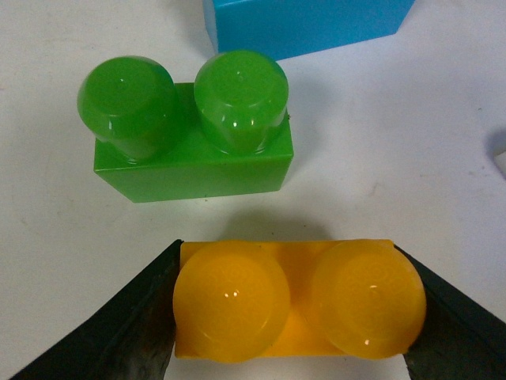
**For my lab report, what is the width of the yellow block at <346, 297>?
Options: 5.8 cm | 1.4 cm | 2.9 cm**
2.9 cm

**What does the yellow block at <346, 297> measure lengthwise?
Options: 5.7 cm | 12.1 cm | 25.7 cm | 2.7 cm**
5.7 cm

